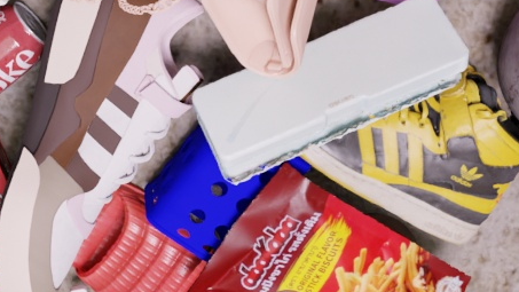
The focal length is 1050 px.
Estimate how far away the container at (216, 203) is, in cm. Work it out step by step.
Edge pixels: (275, 166), (202, 260)
Actual size ≈ 9.8 cm
Apparent size = √((275 - 202)² + (260 - 166)²) = 119 px
Distance = focal length · actual size / apparent size = 1050 · 9.8 / 119 = 86.5 cm
